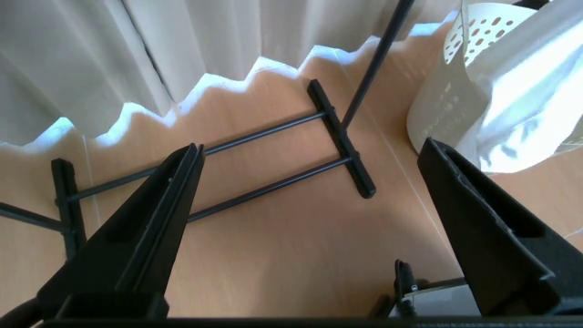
What's the distance to the spot at x=199, y=20 from the camera position (inches)? Roughly is fine. 28
Give me the range from the camera to the spot at x=516, y=42. Report lengths in inches. Roughly is fine. 19
Tell me the distance from the viewpoint to the spot at x=424, y=107. Report lengths in inches. Roughly is fine. 32
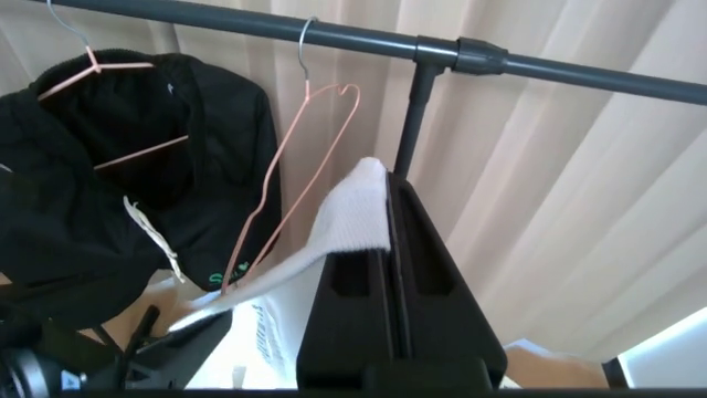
What's the distance to the spot at x=530, y=175 from the camera position (inches)? Roughly is fine. 31
Give me the range from the camera to the spot at x=361, y=132. Report lengths in inches. Roughly is fine. 30
Tell me the distance from the viewpoint to the spot at x=624, y=285. Report lengths in inches. Roughly is fine. 40
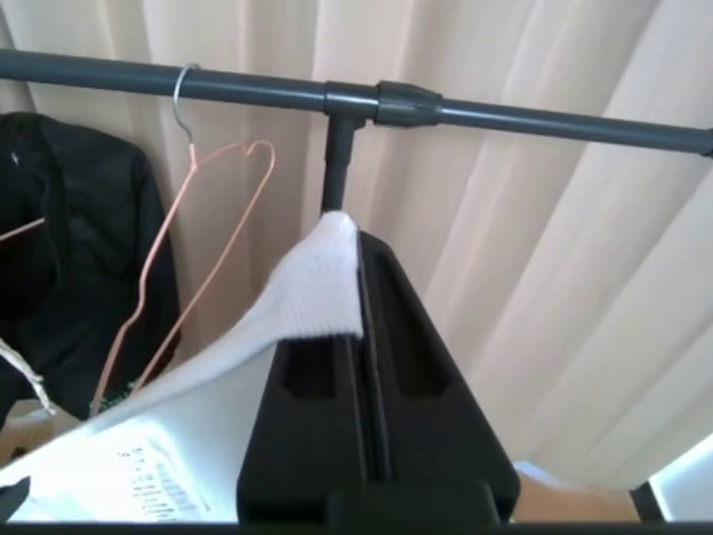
What's the distance to the spot at x=63, y=297 from the camera position (inches)? Roughly is fine. 23
Give me the range from the camera to the spot at x=184, y=92. Report lengths in inches. Roughly is fine. 15
Tell me the distance from the viewpoint to the spot at x=685, y=49. Report lengths in inches. Roughly is fine. 25
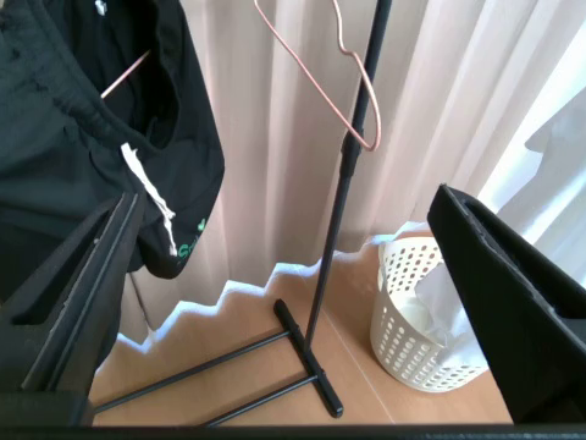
What's the distance to the spot at x=361, y=208 from the camera position (inches)? Roughly is fine. 56
Give me the range from the camera to the spot at x=199, y=245. Report lengths in inches. Roughly is fine. 44
Tell me the distance from the viewpoint to the spot at x=14, y=172. Report lengths in inches. Roughly is fine. 12
